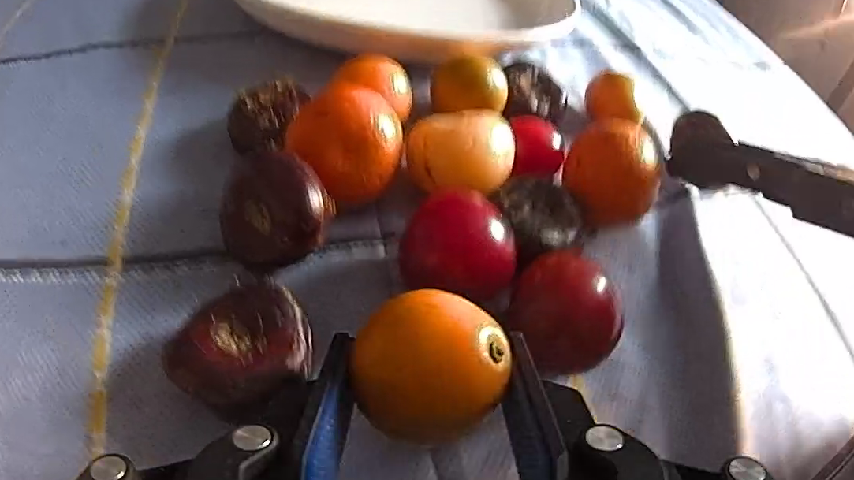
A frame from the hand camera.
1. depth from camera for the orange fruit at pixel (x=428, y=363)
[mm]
About 97 mm.
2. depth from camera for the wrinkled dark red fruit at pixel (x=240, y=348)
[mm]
About 123 mm.
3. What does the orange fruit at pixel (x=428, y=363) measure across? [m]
About 0.034 m.
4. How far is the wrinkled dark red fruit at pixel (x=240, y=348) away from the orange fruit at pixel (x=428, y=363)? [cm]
About 5.8 cm.
